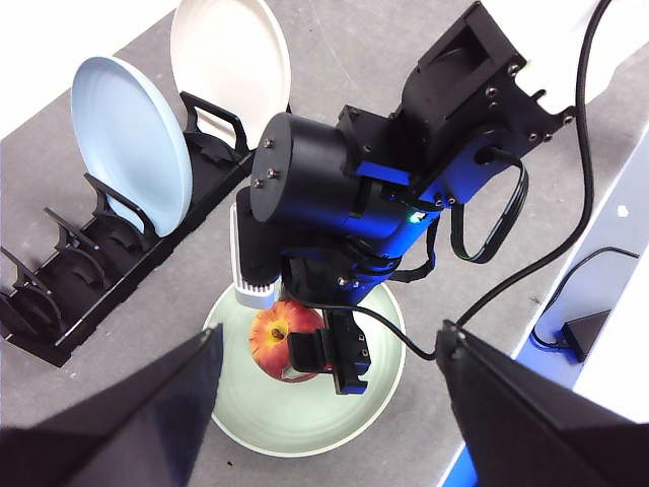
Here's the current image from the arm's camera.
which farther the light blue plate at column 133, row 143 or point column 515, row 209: The light blue plate at column 133, row 143.
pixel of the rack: column 60, row 294
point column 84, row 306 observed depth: 507 mm.
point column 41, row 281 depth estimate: 518 mm.
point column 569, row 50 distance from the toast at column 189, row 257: Not in frame.
